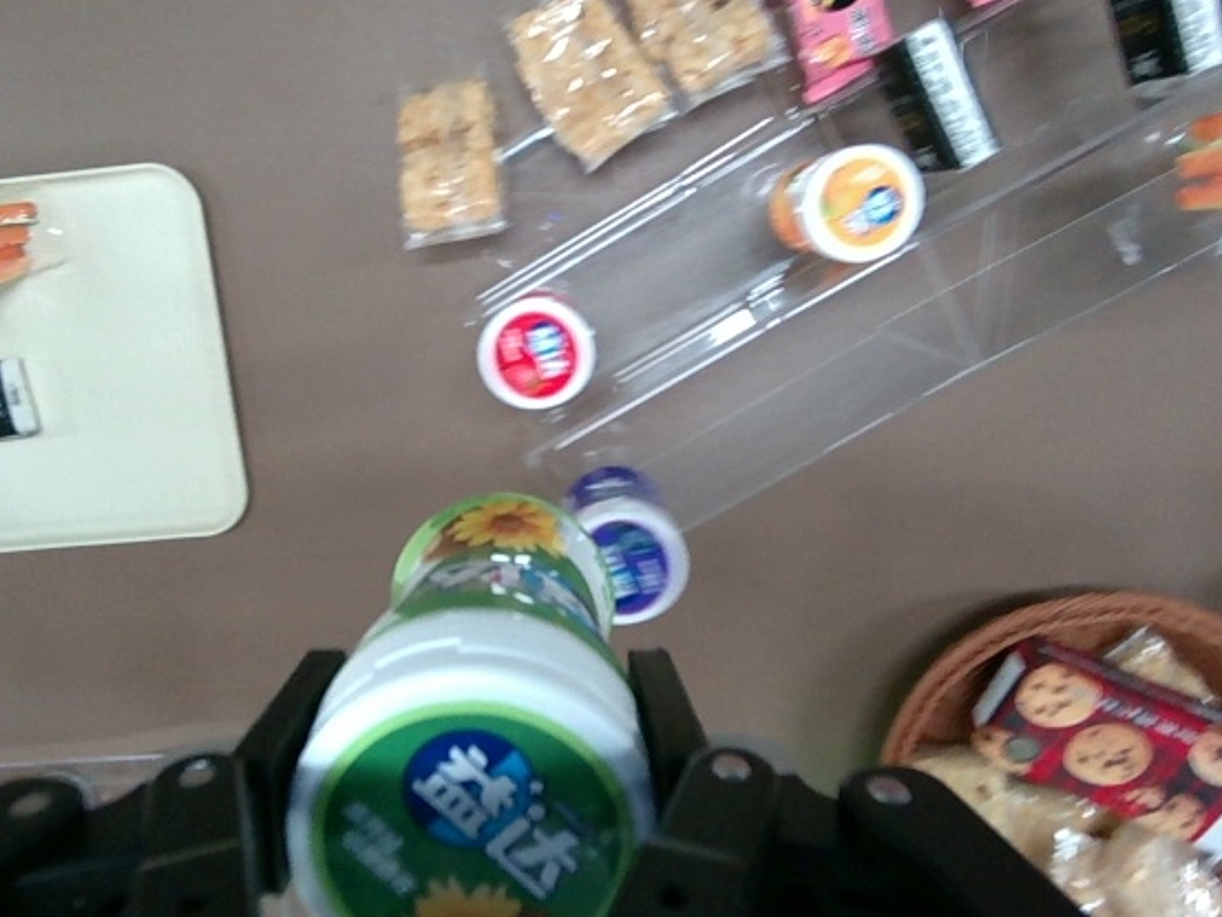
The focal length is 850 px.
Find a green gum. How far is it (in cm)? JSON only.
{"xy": [480, 730], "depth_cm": 11.4}
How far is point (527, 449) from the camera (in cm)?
61.1
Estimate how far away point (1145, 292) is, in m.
0.577
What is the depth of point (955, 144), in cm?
43.0
